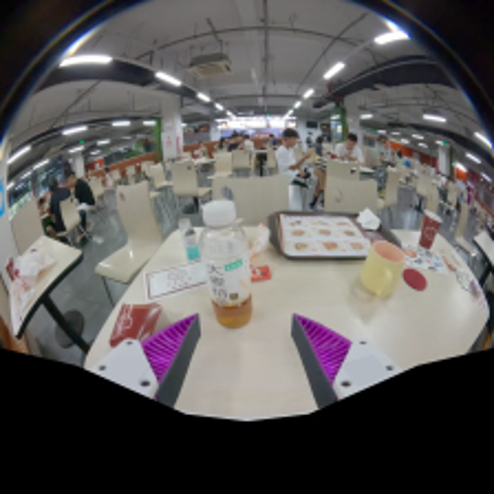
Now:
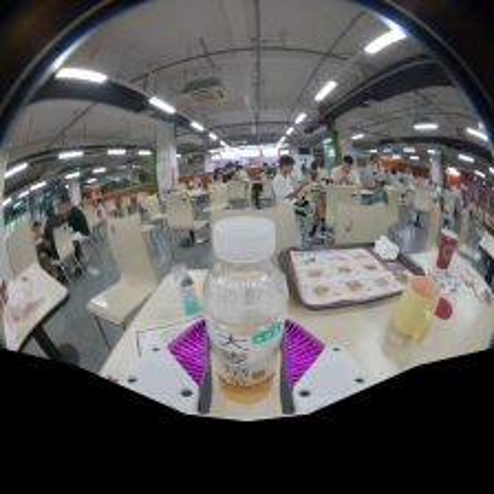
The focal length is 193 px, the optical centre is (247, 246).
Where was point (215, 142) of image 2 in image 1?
[221, 112]
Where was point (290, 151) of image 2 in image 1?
[296, 123]
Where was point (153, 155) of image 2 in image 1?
[158, 125]
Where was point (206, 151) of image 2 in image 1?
[212, 120]
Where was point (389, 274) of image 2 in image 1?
[366, 241]
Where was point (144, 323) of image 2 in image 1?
[152, 267]
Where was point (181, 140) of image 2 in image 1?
[187, 109]
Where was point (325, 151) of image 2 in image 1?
[332, 126]
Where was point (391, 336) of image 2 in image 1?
[357, 290]
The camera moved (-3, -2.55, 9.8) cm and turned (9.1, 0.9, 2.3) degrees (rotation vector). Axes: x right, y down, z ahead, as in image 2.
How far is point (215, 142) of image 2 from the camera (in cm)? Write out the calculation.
Same point in image 1: (221, 112)
Lens distortion: too large to triangulate
Estimated depth ≈ 713.2 cm
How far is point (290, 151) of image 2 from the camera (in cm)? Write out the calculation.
Same point in image 1: (296, 123)
Lens distortion: too large to triangulate
Estimated depth ≈ 707.6 cm
